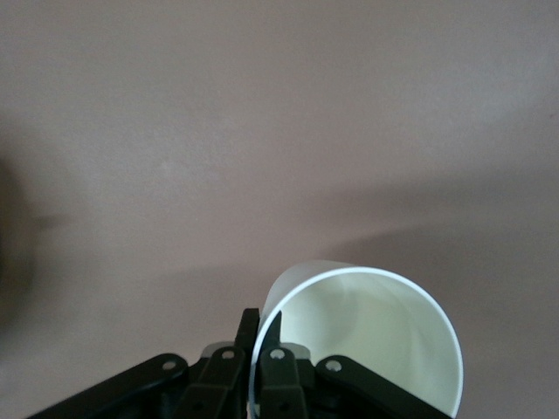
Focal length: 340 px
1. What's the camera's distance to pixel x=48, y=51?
29.6 cm
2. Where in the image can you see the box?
I can't see the box here.
